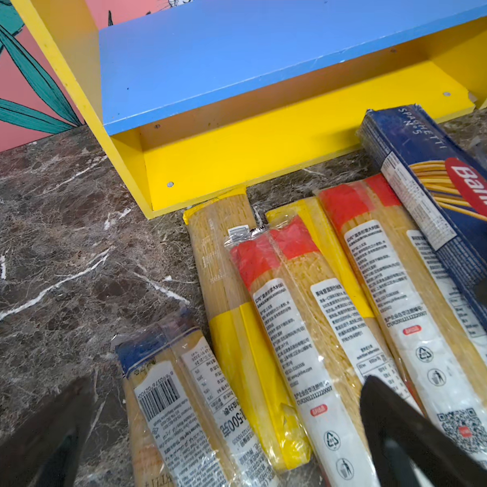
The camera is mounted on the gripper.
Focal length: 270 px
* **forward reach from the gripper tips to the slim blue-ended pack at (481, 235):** 12.6 cm.
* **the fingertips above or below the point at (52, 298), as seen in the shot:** Below.
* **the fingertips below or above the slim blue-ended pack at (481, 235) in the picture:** Below.
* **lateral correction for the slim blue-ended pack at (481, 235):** Right.
